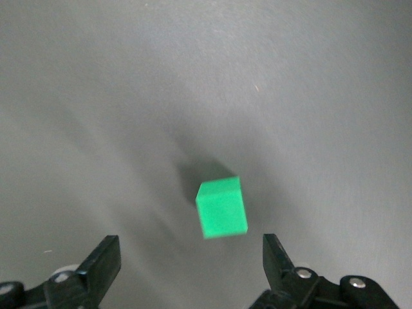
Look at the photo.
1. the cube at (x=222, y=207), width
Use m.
0.035 metres
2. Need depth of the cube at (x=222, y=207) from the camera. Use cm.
18.9 centimetres
